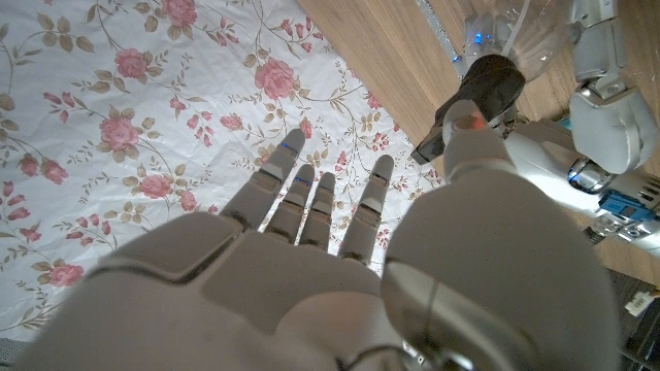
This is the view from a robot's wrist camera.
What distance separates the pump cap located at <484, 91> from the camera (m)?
From the lens, the pump cap located at <484, 91> is about 0.154 metres away.

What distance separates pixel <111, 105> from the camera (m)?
From the lens, pixel <111, 105> is about 0.409 metres away.

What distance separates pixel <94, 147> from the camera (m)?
From the lens, pixel <94, 147> is about 0.415 metres away.

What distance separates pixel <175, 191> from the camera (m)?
From the lens, pixel <175, 191> is about 0.489 metres away.

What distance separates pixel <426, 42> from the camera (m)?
From the lens, pixel <426, 42> is about 0.369 metres away.

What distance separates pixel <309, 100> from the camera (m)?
From the lens, pixel <309, 100> is about 0.554 metres away.

